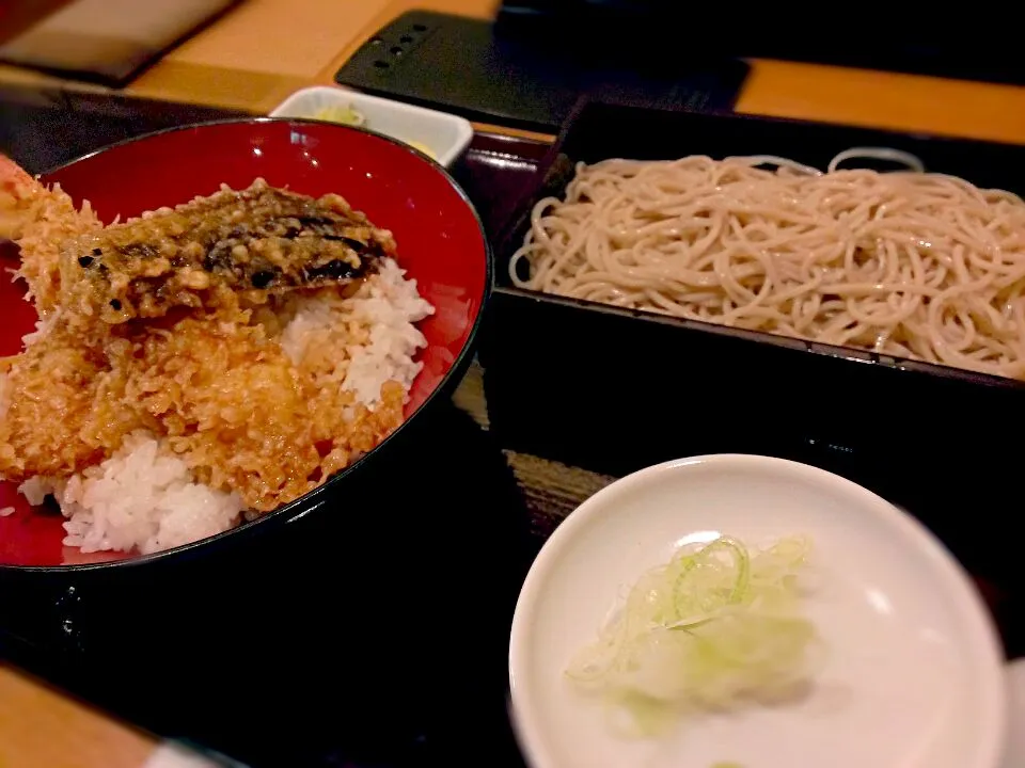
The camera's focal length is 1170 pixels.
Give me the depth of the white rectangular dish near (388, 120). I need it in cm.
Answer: 47.6 cm.
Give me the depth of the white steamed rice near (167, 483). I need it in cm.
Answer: 31.4 cm.
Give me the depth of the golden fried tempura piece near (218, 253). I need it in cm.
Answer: 32.7 cm.
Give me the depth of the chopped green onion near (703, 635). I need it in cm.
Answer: 24.9 cm.
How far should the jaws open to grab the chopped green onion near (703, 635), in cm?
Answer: Best guess: 3.4 cm.
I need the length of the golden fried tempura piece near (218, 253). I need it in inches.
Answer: Best guess, 3.6 in.
